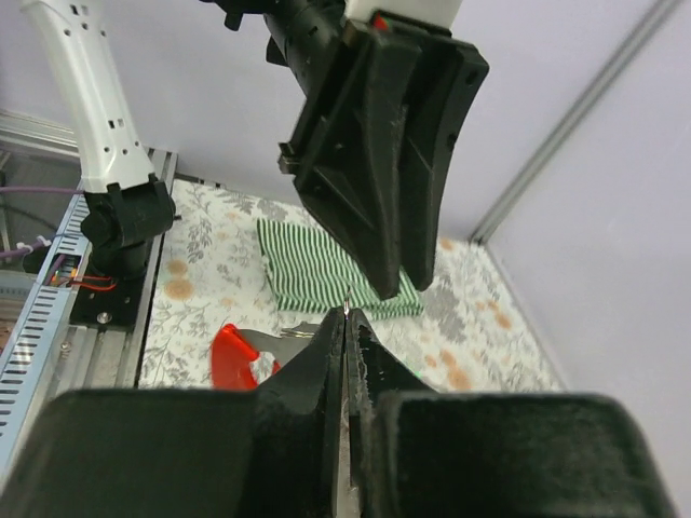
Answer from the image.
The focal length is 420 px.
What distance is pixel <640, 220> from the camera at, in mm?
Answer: 716mm.
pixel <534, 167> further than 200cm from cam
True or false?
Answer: False.
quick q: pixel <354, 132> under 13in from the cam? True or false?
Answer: True.
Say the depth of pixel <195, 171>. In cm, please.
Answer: 82.1cm.
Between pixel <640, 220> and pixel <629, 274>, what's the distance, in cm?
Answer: 9.4cm.
